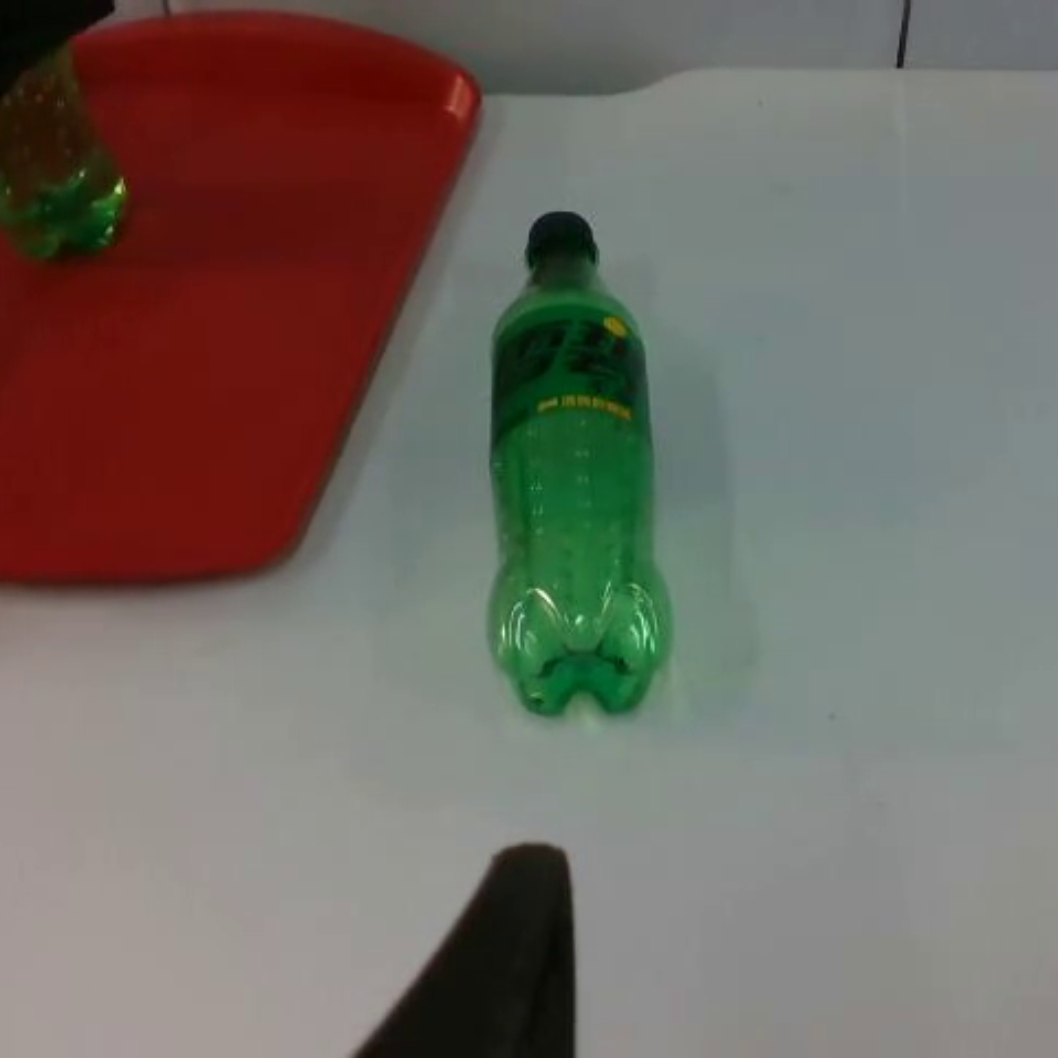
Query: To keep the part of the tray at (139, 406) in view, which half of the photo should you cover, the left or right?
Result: right
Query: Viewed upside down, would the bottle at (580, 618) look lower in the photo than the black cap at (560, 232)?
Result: no
